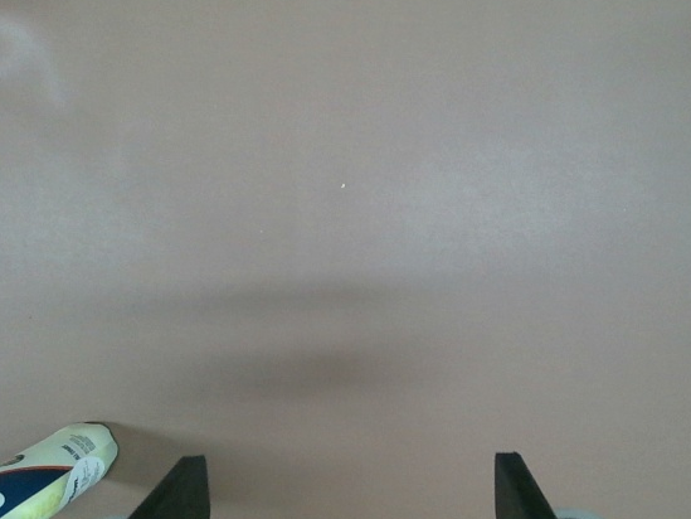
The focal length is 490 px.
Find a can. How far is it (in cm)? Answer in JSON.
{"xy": [35, 485], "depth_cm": 45.0}
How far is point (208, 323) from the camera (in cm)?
56.9
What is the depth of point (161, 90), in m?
0.551
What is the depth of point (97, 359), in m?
0.580
